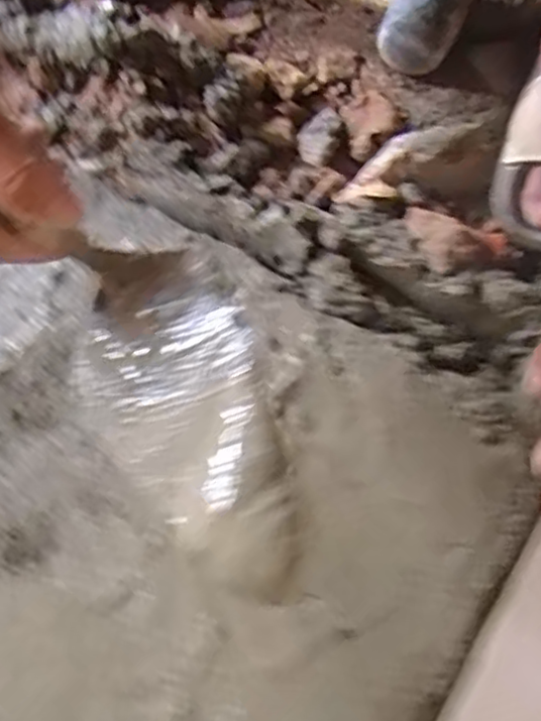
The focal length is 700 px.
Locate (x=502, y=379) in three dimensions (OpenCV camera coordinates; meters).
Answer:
(0.163, 0.013, 0.492)

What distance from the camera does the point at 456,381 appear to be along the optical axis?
0.469 m

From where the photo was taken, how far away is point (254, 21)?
1.939 ft

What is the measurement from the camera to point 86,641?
445mm

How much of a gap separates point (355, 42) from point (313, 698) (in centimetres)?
49.9

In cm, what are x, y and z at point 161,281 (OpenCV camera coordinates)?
(-5.0, -3.7, 32.3)

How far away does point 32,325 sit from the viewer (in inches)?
19.52

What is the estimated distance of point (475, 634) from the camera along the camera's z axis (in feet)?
1.419

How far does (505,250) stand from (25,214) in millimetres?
369

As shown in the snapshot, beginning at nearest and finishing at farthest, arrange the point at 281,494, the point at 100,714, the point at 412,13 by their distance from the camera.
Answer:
the point at 281,494, the point at 100,714, the point at 412,13

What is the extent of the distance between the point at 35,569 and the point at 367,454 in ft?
0.723

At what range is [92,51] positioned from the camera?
1.793ft

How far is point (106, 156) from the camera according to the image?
53.1 centimetres

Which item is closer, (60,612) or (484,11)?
(60,612)

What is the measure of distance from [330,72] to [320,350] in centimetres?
25.7

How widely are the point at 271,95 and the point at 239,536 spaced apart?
415mm

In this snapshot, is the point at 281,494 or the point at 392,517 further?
the point at 392,517

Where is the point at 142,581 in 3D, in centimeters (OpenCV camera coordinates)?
(-7.8, 13.5, 45.3)

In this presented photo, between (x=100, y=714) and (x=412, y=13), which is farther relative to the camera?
(x=412, y=13)

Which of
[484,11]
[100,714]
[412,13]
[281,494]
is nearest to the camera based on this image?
[281,494]

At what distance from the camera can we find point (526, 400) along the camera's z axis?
484 millimetres

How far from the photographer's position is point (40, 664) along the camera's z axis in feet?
1.455

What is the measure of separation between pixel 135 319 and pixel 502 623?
0.291 m
